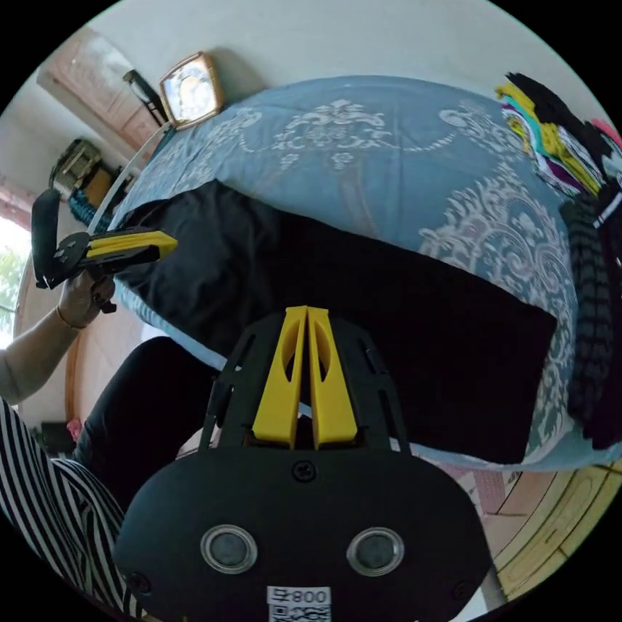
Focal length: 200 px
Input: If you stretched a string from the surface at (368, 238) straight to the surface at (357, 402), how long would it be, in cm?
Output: 24.4 cm.
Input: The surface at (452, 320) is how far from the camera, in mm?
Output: 204 mm.
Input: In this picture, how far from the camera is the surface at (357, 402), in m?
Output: 0.068 m.
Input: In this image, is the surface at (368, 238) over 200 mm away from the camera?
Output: Yep.
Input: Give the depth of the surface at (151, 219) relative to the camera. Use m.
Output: 0.433 m.
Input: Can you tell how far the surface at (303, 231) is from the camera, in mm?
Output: 289 mm.
